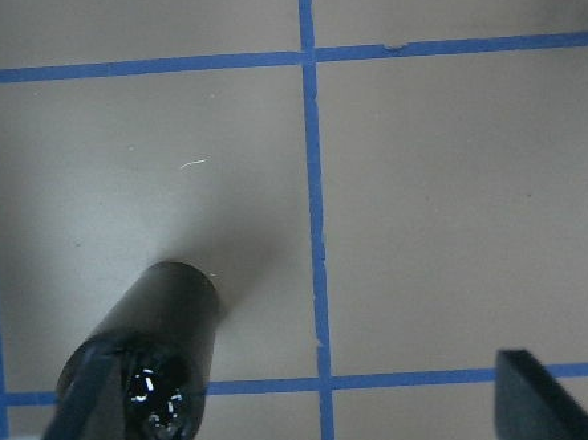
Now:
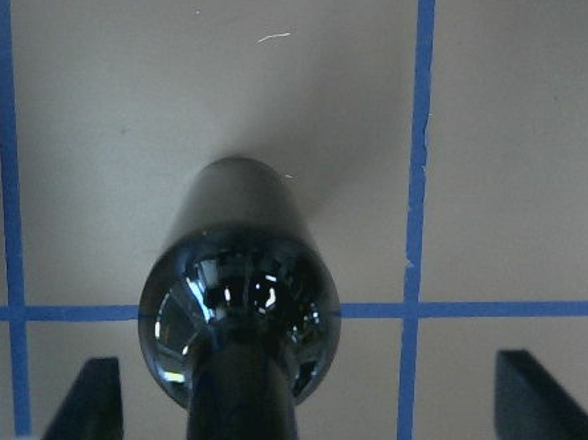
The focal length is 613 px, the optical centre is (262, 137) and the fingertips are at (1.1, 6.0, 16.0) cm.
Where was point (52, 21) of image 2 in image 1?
[19, 163]
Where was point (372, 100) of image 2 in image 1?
[275, 209]
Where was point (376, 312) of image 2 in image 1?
[295, 386]
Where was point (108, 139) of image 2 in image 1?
[66, 252]
